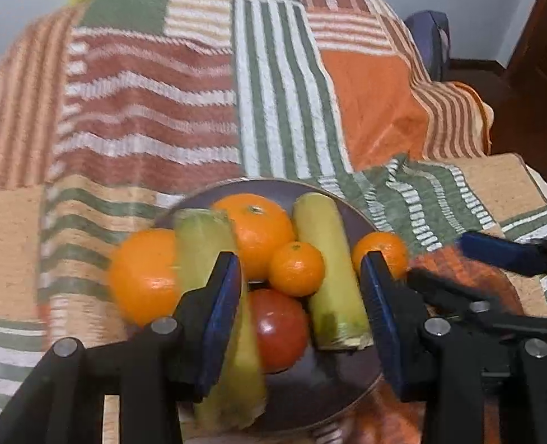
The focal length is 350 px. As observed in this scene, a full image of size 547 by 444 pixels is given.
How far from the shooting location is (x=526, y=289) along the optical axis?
226 mm

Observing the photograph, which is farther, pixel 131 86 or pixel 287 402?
pixel 131 86

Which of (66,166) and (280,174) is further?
(280,174)

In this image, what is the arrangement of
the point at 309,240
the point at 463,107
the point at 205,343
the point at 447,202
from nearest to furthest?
the point at 205,343 → the point at 309,240 → the point at 447,202 → the point at 463,107

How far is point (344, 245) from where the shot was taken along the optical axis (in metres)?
0.224

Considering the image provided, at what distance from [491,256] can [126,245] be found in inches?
8.39

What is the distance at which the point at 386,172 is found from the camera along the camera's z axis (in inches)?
11.63

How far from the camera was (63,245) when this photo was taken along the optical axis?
0.686 ft

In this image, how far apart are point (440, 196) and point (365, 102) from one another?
132mm

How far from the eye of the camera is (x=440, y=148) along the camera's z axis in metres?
0.368

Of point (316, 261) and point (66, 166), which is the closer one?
point (316, 261)

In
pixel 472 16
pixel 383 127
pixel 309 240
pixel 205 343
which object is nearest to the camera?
pixel 205 343

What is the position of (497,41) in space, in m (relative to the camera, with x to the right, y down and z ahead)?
(1.359, -1.061, 1.549)

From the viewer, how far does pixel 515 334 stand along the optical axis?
10.1 centimetres

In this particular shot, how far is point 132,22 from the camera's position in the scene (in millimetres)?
319

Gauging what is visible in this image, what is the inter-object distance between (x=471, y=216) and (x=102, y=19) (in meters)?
0.441

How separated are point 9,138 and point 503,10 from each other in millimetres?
2193

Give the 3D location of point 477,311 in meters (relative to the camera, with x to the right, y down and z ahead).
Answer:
(0.080, 0.039, 0.118)

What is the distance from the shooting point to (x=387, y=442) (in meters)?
0.171

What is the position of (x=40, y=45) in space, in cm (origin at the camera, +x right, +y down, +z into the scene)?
(-26.9, -18.4, 28.3)

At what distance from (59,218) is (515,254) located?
29.8cm

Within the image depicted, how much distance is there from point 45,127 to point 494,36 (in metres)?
2.206

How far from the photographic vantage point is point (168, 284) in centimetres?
18.5
